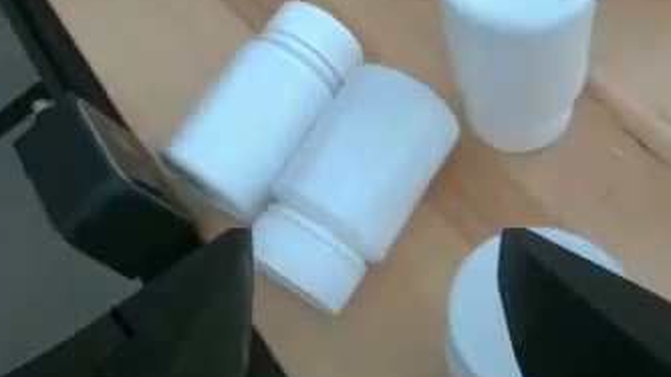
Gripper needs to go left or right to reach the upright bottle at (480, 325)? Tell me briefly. Right, no doubt.
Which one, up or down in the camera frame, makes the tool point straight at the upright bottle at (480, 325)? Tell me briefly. Move down in the image.
